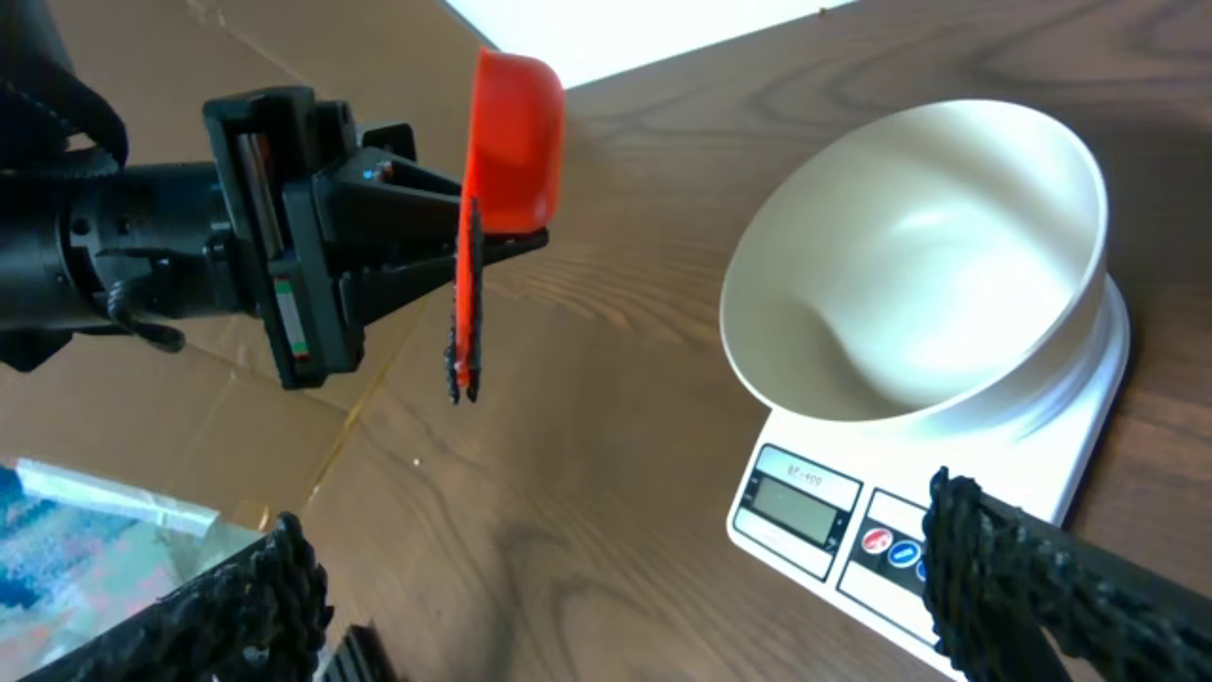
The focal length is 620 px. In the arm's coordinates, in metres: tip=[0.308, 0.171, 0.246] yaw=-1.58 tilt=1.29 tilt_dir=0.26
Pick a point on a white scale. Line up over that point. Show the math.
White scale: at (830, 502)
Going straight down, the gripper lands: below the image
Offset right in the image ≈ -0.046 m
Offset up in the image ≈ 0.120 m
Image right, in the arm's axes = (cos(yaw), sin(yaw)) = (cos(-1.58), sin(-1.58)) = (-0.009, -1.000)
Image up, in the arm's axes = (-sin(yaw), cos(yaw)) = (1.000, -0.009)
Move = offset right × image right + offset up × image up = -0.046 × (-0.009, -1.000) + 0.120 × (1.000, -0.009) = (0.120, 0.045) m
Goal = tip + move = (0.308, 0.171) + (0.120, 0.045) = (0.428, 0.216) m
Length of the move = √(0.120² + 0.045²) = 0.128 m
Lined up before the move (within 0.02 m)? 0.128 ≥ 0.02, so no
